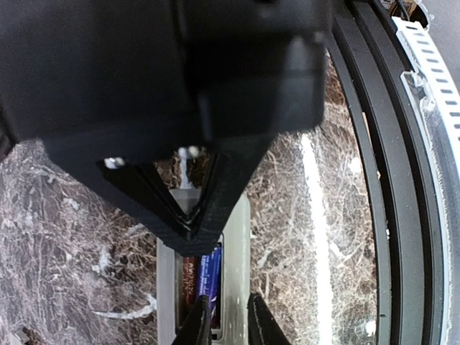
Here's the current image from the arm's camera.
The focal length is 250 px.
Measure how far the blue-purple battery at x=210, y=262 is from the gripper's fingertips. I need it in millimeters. 27
